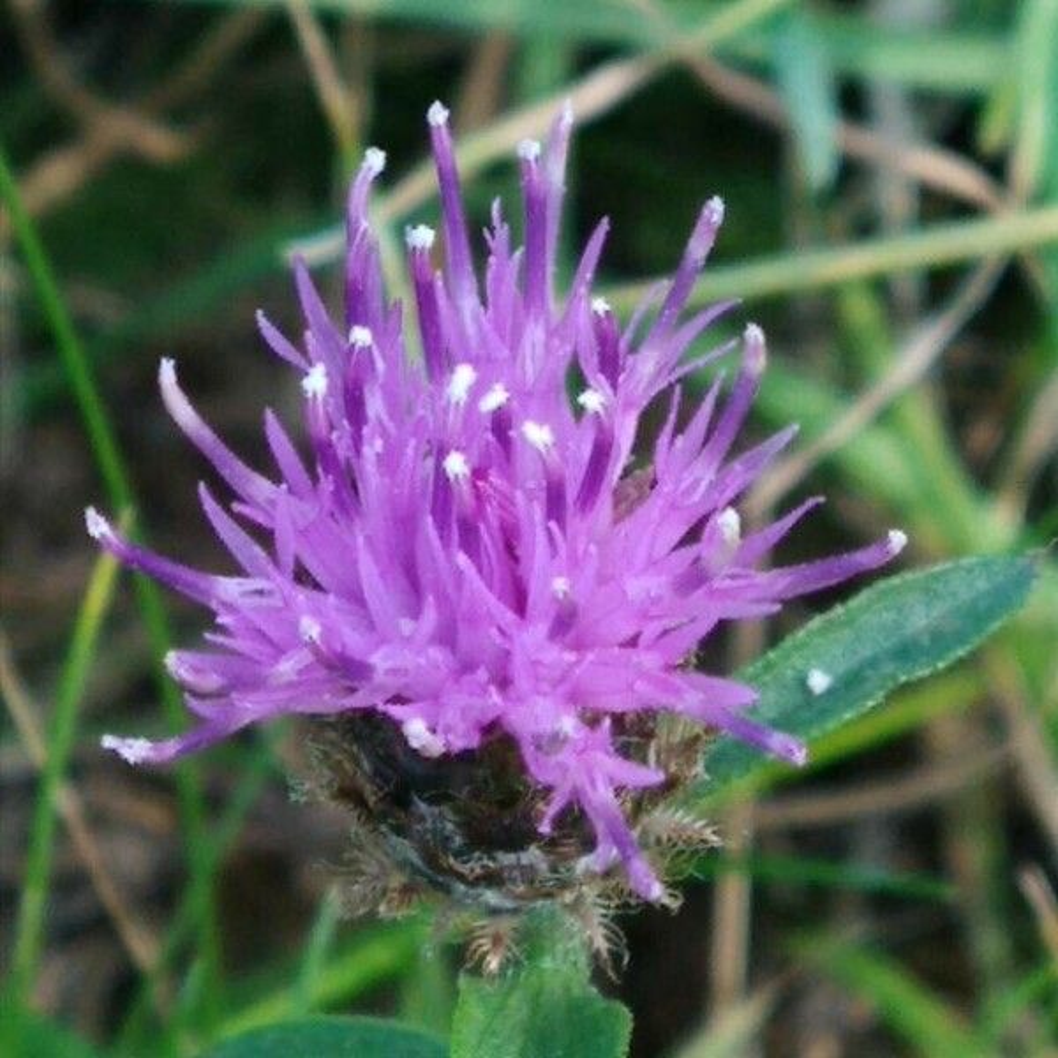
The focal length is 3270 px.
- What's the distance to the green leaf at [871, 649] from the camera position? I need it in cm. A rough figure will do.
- approx. 13 cm
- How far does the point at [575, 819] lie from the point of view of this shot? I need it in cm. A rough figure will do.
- approx. 12 cm
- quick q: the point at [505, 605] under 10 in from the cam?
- yes
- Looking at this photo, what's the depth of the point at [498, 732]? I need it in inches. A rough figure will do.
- approx. 5 in
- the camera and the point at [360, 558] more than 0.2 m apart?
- no
